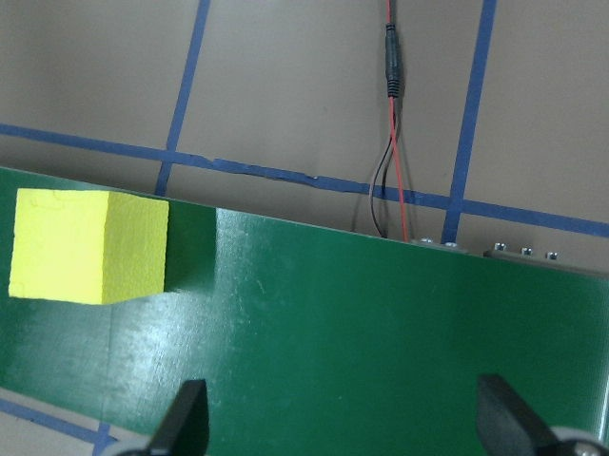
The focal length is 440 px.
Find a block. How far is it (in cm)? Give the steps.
Position in the image: (89, 247)
Edges: (85, 303), (92, 191)
Size in the image = √((92 - 85)² + (303 - 191)²) = 112 px
True size ≈ 6.1 cm
Distance from the camera = focal length · true size / size in the image = 440 · 6.1 / 112 = 24.0 cm
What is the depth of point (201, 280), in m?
0.283
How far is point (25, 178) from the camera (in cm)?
31.4
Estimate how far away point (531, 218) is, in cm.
31.8
